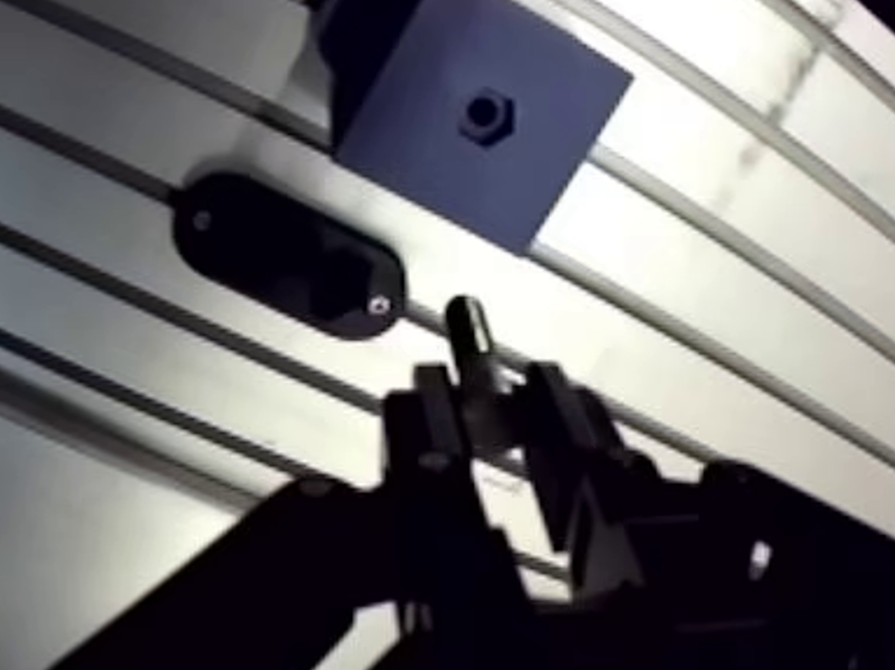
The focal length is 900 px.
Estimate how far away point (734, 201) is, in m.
0.368
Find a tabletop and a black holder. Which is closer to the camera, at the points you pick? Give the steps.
Tabletop: at (795, 356), depth ≈ 40.4 cm
Black holder: at (286, 250), depth ≈ 36.4 cm
Depths: 36.4 < 40.4
Closer to the camera: black holder
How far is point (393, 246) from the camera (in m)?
0.379
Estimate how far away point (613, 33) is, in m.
0.342
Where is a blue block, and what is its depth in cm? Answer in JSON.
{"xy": [407, 38], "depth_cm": 27.0}
